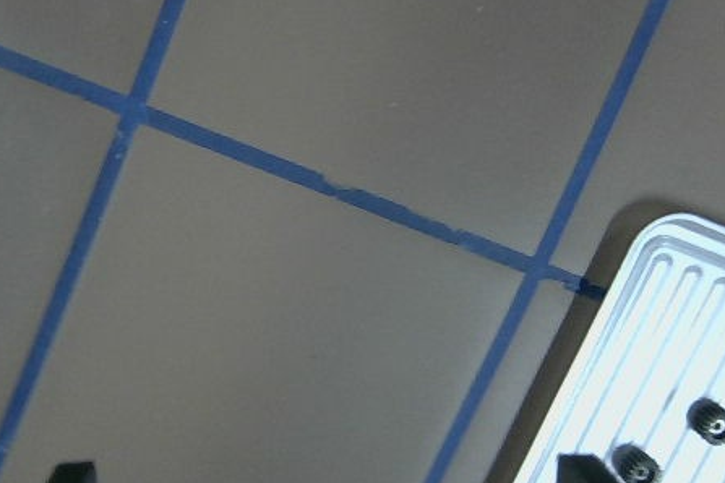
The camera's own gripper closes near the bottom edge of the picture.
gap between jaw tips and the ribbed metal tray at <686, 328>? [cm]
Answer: 33.9cm
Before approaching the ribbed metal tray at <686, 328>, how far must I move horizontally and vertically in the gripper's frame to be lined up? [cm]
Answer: right: 22.0cm, down: 4.0cm
